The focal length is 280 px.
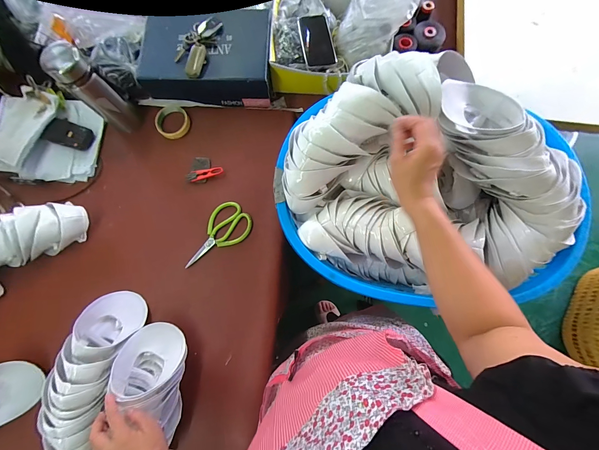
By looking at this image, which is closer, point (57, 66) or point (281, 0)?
point (57, 66)

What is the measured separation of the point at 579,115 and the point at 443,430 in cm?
94.3

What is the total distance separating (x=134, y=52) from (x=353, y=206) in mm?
648

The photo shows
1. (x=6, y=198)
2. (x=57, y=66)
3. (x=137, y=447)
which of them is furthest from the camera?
(x=6, y=198)

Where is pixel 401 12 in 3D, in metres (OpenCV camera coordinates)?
(0.234, -0.484, 0.638)

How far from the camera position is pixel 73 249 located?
2.135 feet

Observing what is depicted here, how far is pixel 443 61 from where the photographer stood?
1.792 feet

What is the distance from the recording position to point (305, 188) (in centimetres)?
56.1

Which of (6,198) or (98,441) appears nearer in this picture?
(98,441)

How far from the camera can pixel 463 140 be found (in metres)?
0.541

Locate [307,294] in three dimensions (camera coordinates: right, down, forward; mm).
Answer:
(38, 312, 1251)

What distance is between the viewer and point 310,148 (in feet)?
1.705

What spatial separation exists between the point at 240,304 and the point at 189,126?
18.59 inches

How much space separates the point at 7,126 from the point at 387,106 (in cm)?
88.1

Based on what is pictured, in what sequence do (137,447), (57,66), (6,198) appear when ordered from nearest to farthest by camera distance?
(137,447)
(57,66)
(6,198)

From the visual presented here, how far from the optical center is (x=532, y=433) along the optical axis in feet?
0.494

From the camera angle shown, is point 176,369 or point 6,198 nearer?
point 176,369

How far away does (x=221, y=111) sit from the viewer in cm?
74.2

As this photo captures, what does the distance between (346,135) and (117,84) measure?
549mm

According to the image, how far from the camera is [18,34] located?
661 mm

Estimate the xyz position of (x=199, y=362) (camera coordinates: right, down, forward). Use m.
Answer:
(-0.225, 0.309, 0.627)

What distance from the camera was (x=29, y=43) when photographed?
67.2 centimetres

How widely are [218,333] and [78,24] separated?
31.68 inches
